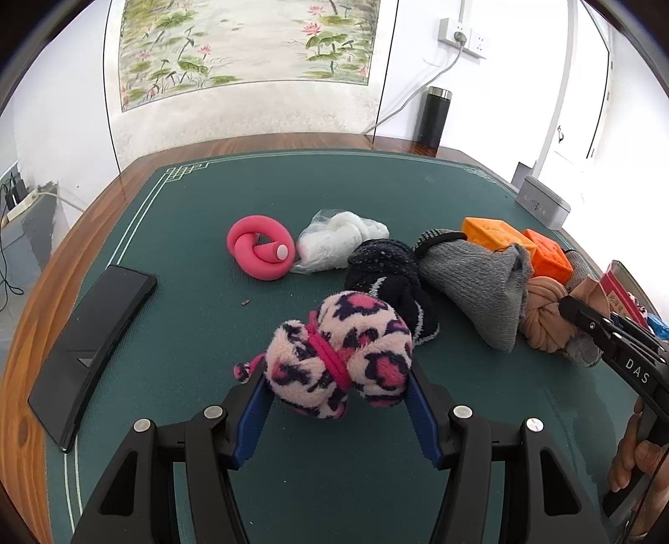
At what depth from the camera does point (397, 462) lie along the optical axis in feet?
0.385

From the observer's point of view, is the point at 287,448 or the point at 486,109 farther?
the point at 486,109

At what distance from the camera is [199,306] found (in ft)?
0.565

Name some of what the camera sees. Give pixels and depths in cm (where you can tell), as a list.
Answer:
- pink foam twist (261, 247): 18.9 cm
- dark sock (389, 272): 16.1 cm
- flat black slab (92, 347)
- fuzzy pink leopard-print sock ball (339, 352): 9.7 cm

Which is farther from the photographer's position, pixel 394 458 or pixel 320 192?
pixel 320 192

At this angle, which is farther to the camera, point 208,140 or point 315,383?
point 208,140

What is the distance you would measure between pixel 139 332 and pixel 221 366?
77 mm

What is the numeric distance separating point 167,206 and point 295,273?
223mm

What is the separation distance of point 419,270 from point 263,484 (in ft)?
0.558

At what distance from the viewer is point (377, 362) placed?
9.3cm

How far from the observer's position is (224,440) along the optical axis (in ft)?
0.207

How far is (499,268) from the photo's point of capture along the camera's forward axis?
0.441ft

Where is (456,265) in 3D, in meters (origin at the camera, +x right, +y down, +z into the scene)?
(0.079, -0.020, 0.159)

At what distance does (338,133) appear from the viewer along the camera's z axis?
59.8 cm

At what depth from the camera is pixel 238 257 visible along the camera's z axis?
18.8 cm

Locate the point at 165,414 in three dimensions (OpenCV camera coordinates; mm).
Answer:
(-103, 72, 116)

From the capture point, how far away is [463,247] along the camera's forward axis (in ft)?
0.547

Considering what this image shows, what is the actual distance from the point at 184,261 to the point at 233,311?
0.083 meters
